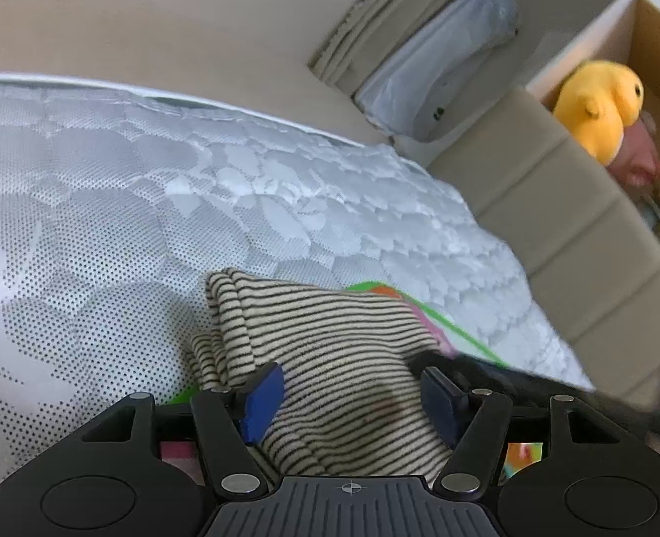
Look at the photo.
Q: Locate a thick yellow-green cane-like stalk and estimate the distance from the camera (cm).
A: I can't spot any thick yellow-green cane-like stalk.
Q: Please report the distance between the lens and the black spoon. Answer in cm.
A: I don't see a black spoon.
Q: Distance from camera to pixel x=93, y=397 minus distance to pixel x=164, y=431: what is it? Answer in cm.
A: 4.7 cm.
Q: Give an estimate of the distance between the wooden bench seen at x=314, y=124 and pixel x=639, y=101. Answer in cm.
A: I don't see a wooden bench.
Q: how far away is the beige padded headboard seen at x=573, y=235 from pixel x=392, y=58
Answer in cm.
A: 103.9 cm.
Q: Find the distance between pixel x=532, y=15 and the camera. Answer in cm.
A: 112.0 cm.
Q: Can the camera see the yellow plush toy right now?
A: Yes.
